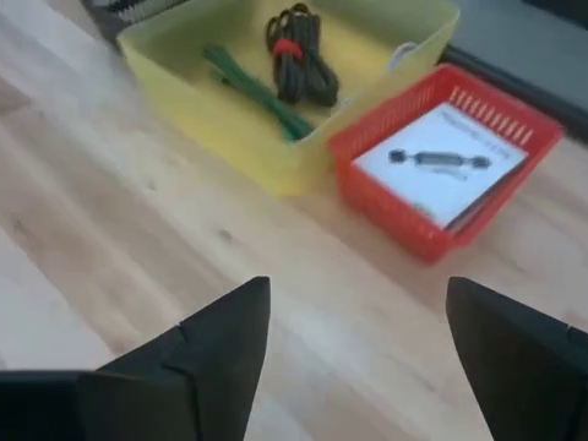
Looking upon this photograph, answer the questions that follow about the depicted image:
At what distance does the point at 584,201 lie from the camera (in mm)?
322

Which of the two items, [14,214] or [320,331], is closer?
[320,331]

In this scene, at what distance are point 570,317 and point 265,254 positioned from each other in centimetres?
21.8

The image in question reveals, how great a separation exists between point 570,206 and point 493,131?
0.299ft

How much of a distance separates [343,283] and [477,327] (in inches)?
7.46

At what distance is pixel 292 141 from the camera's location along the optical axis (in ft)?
1.11

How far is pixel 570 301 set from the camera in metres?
0.27

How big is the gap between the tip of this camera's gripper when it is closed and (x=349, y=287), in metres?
0.17

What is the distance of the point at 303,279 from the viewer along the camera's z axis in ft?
0.91

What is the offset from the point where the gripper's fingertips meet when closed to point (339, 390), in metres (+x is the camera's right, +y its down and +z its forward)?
(0.009, 0.082, 0.127)

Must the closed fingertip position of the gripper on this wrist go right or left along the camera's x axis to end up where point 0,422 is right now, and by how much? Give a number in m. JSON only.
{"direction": "left", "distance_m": 0.046}

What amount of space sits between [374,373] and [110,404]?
0.735ft

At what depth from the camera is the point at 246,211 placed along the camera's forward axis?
31.0cm

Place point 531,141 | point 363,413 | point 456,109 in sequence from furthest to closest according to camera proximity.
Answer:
point 456,109 > point 531,141 > point 363,413

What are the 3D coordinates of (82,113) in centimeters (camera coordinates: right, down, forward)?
(-18.8, -9.6, 36.9)

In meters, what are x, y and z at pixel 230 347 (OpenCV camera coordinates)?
(-0.012, 0.024, 0.075)

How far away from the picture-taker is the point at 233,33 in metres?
0.41

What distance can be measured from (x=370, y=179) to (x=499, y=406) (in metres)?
0.19

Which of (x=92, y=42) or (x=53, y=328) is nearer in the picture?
(x=53, y=328)

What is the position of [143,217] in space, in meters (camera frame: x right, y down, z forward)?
(-0.111, -0.002, 0.305)

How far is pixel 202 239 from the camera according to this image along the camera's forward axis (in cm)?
29.5

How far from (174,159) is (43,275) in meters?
0.13

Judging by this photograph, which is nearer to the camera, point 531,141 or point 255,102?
point 531,141

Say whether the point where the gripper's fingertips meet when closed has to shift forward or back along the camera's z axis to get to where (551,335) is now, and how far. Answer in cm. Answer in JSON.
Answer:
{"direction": "back", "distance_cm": 4.0}

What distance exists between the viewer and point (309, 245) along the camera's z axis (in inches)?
11.55

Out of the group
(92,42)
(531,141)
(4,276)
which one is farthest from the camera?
(92,42)

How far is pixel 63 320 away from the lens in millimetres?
259
